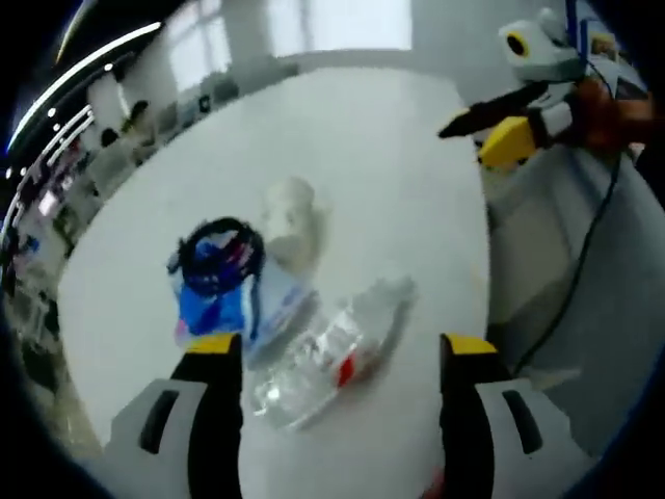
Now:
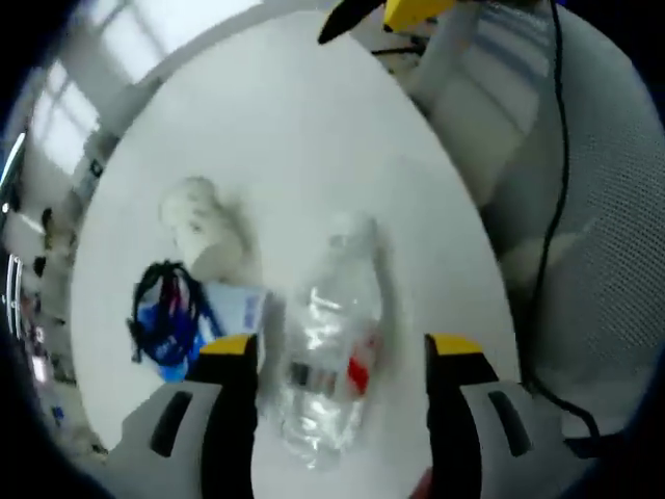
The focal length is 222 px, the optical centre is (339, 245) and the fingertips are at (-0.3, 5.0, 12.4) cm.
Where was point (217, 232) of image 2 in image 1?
[302, 229]
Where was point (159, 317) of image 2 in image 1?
[213, 257]
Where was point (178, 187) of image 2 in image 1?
[288, 181]
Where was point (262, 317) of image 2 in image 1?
[300, 303]
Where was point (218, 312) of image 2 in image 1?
[264, 282]
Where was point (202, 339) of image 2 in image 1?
[240, 292]
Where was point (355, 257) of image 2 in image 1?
[385, 301]
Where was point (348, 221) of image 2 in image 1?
[395, 274]
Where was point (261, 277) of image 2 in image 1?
[313, 277]
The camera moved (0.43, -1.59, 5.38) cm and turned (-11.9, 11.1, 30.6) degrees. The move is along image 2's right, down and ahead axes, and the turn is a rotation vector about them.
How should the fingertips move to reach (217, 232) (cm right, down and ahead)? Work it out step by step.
Match in image 1: (302, 229)
Lens distortion: too large to triangulate
Estimated depth ~ 15.8 cm
Right of the camera ~ -9.7 cm
Down from the camera ~ -1.0 cm
Offset = (right, down, depth) - fingertips = (-9.7, -1.0, 15.8) - (-0.3, 5.0, 12.4) = (-9.4, -6.0, 3.4) cm
Is that point where the fingertips would close? no
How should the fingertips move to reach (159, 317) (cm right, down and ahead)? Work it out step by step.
Match in image 1: (213, 257)
Lens distortion: too large to triangulate
Estimated depth ~ 14.8 cm
Right of the camera ~ -16.9 cm
Down from the camera ~ 6.8 cm
Offset = (right, down, depth) - fingertips = (-16.9, 6.8, 14.8) - (-0.3, 5.0, 12.4) = (-16.6, 1.8, 2.4) cm
Is that point where the fingertips would close? no
